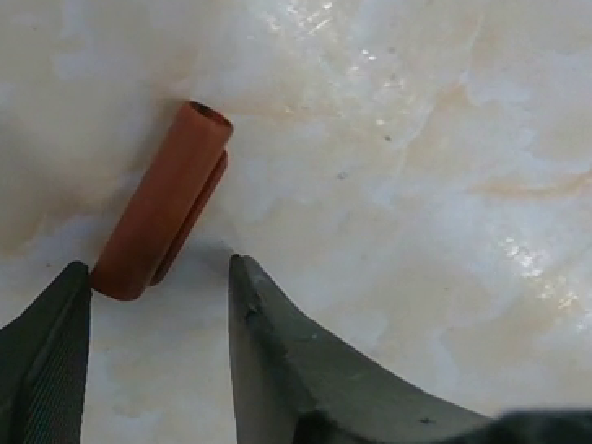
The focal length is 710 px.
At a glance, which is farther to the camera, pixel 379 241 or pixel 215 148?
pixel 379 241

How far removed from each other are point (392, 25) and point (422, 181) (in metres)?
0.034

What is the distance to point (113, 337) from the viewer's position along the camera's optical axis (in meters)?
0.156

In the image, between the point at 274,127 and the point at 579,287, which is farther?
the point at 579,287

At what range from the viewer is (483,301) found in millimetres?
170

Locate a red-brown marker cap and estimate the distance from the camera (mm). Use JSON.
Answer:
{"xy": [163, 204], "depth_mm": 139}

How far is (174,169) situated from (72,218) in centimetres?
2.5

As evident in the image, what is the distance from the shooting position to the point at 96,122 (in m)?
0.133

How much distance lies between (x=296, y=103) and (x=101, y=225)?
0.047m

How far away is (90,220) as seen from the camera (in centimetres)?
14.2

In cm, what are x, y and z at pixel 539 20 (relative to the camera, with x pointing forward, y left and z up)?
(14.2, -4.5, 3.9)

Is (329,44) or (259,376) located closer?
(259,376)

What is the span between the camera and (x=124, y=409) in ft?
0.543

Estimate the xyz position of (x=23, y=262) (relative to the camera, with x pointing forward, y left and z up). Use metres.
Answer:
(0.143, 0.058, -0.009)

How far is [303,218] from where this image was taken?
0.151m

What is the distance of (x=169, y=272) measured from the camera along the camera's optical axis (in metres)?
0.151

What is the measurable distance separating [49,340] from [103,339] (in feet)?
0.201

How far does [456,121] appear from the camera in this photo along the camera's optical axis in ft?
0.487
